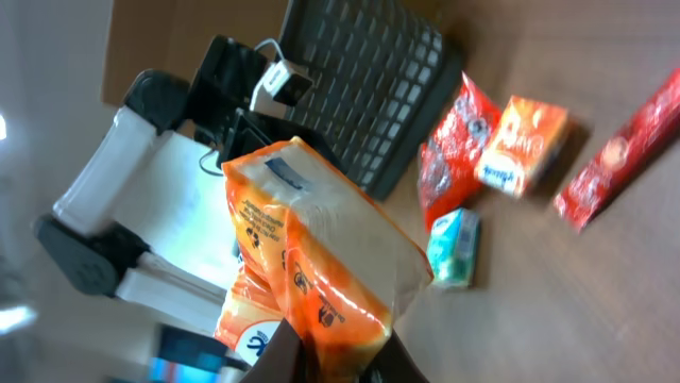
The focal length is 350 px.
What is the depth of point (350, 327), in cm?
6.4
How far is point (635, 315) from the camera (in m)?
0.185
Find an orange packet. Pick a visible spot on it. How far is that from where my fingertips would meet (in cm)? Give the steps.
Where the fingertips would meet: at (335, 317), depth ~ 9.5 cm
Orange packet: at (527, 138), depth ~ 27.8 cm
Forward = object depth - fingertip depth = 27.8 - 9.5 = 18.3 cm
Right of the fingertips ~ 15.5 cm
Down from the fingertips ~ -7.7 cm
Distance = sqrt(forward**2 + right**2 + down**2) = sqrt(18.3**2 + 15.5**2 + (-7.7)**2) = 25.2 cm
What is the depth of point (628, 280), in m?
0.195
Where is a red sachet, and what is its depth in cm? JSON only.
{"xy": [639, 142], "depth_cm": 20.9}
